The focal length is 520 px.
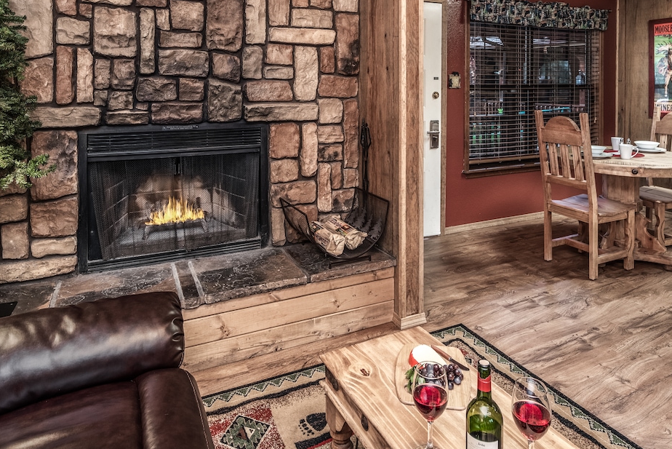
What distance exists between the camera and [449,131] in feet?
15.7

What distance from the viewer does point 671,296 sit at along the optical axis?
11.0 feet

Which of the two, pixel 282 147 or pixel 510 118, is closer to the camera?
pixel 282 147

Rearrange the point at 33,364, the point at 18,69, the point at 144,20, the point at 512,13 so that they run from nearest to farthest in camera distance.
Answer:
the point at 33,364, the point at 18,69, the point at 144,20, the point at 512,13

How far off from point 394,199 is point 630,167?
1791 millimetres

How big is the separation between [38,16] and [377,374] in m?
2.43

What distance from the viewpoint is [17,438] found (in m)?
1.36

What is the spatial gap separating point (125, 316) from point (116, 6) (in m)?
1.88

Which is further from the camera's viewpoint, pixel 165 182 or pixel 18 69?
pixel 165 182

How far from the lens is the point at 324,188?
3406 millimetres

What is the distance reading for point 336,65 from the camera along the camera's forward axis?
130 inches

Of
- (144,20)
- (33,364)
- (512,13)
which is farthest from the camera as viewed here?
(512,13)

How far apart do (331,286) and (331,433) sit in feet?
3.92

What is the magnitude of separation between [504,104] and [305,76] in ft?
8.27

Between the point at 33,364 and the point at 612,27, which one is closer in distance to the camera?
the point at 33,364

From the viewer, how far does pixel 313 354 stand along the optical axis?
2743mm

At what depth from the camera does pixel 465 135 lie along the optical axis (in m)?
4.84

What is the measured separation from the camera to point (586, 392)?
7.60 ft

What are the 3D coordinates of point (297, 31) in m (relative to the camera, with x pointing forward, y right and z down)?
(3.17, -0.24, -1.18)

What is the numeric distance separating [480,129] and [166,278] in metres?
3.33

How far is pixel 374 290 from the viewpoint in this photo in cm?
299

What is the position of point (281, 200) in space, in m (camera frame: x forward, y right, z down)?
(3.25, -0.34, -0.15)

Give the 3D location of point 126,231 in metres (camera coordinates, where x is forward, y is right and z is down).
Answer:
(3.03, -1.21, 0.04)
